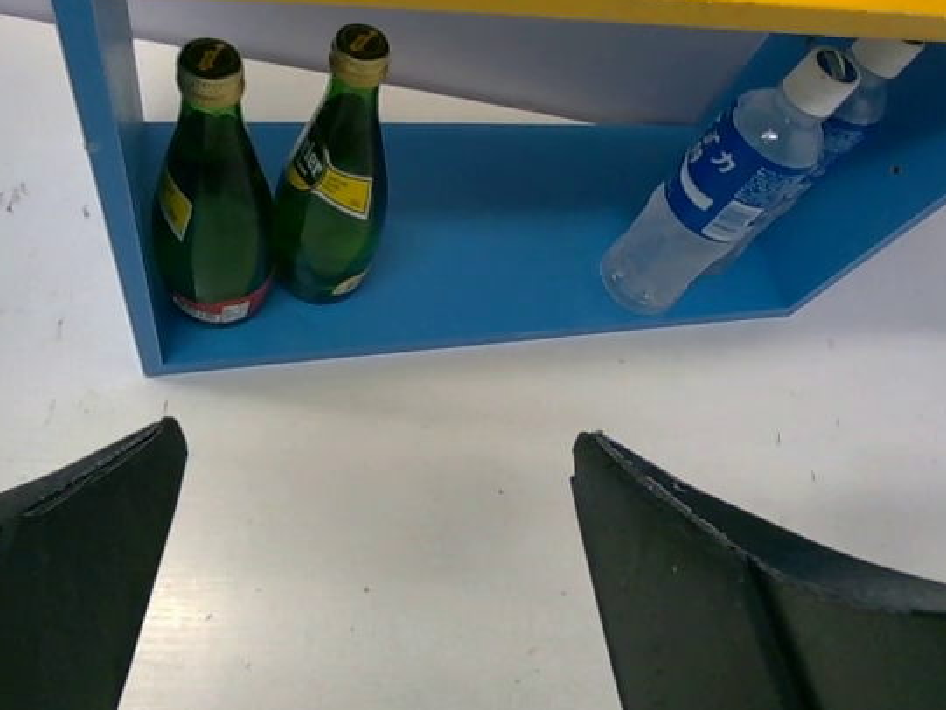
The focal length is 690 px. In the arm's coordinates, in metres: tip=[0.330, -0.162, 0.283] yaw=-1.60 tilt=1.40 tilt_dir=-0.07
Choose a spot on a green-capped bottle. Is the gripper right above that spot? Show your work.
Green-capped bottle: at (214, 205)
Spot straight below the gripper: (269, 626)
Gap right in the image: about -0.058 m
Gap up in the image: about 0.179 m
Image right, in the arm's axes = (cos(yaw), sin(yaw)) = (cos(-1.60), sin(-1.60)) = (-0.029, -1.000)
Image up, in the arm's axes = (-sin(yaw), cos(yaw)) = (1.000, -0.029)
Move = gap right * image right + gap up * image up = -0.058 * (-0.029, -1.000) + 0.179 * (1.000, -0.029) = (0.181, 0.053) m
Target = tip + move = (0.330, -0.162) + (0.181, 0.053) = (0.511, -0.109) m
Distance to move = sqrt(0.181^2 + 0.053^2) = 0.189 m
Lined up (within 0.02 m)? 0.189 >= 0.02, so no
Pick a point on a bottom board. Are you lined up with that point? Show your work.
Bottom board: at (504, 214)
Spot straight below the gripper: (269, 626)
Gap right in the image: about 0.148 m
Gap up in the image: about 0.312 m
Image right, in the arm's axes = (cos(yaw), sin(yaw)) = (cos(-1.60), sin(-1.60)) = (-0.029, -1.000)
Image up, in the arm's axes = (-sin(yaw), cos(yaw)) = (1.000, -0.029)
Move = gap right * image right + gap up * image up = 0.148 * (-0.029, -1.000) + 0.312 * (1.000, -0.029) = (0.308, -0.157) m
Target = tip + move = (0.330, -0.162) + (0.308, -0.157) = (0.638, -0.319) m
Distance to move = sqrt(0.308^2 + (-0.157)^2) = 0.346 m
Lined up (within 0.02 m)? 0.346 >= 0.02, so no
